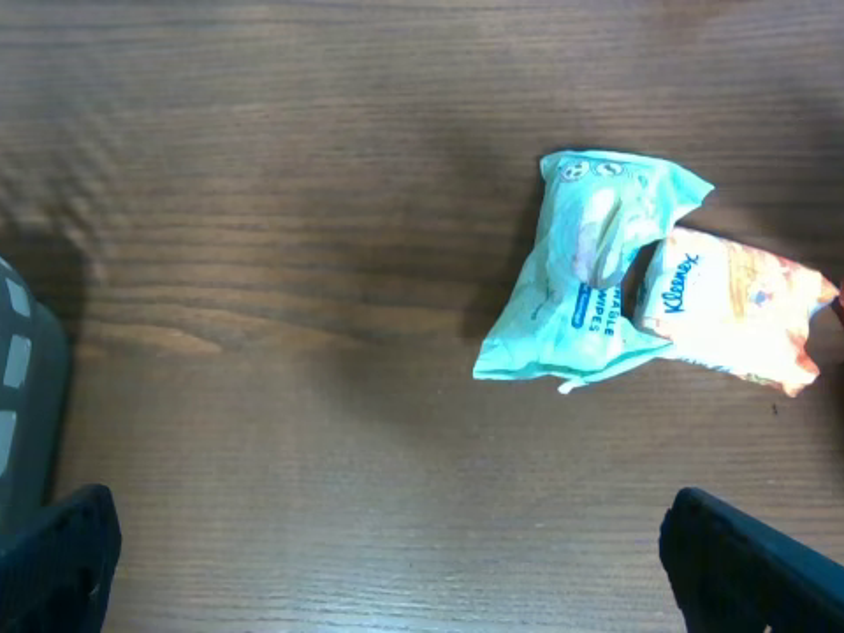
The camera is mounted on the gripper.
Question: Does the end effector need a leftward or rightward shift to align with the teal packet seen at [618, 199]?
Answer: right

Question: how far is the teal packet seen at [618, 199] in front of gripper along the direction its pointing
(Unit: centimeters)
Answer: 16.8

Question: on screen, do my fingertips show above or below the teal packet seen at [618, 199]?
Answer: below

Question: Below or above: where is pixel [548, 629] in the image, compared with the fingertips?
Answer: below

